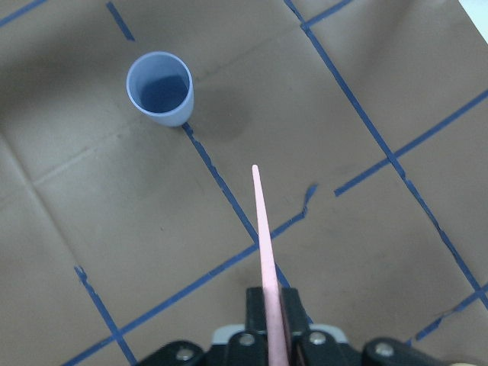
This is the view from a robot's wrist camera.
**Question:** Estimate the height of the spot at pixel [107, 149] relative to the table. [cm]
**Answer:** 0.0 centimeters

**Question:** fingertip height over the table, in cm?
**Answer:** 36.2 centimeters

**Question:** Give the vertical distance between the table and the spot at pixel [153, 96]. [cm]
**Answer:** 2.0 centimeters

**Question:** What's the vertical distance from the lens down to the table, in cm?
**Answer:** 52.6 centimeters

